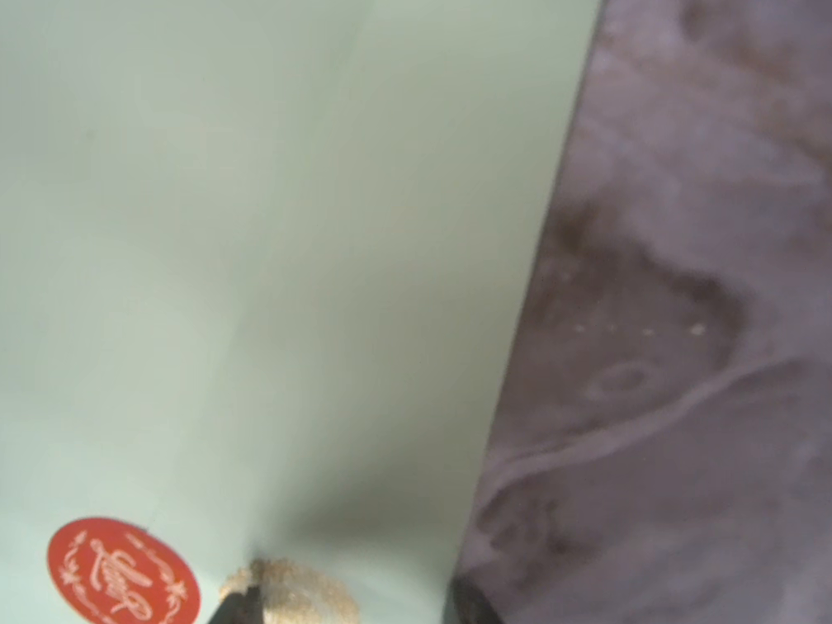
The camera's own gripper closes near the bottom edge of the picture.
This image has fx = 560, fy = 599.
- what sideways move puts the gripper in line with the red seal (mm)?
- 44 mm to the left
- how far till the fingertips are even with the light green envelope
[mm]
- 8 mm
- how much do we shift the wrist sideways to center the fingers on the light green envelope
[mm]
- 24 mm to the left
- What's the z-distance of the red seal from the camera (mm)?
- 106 mm
- Wrist camera view: which way, up or down, to aim the gripper at the light green envelope?
- up
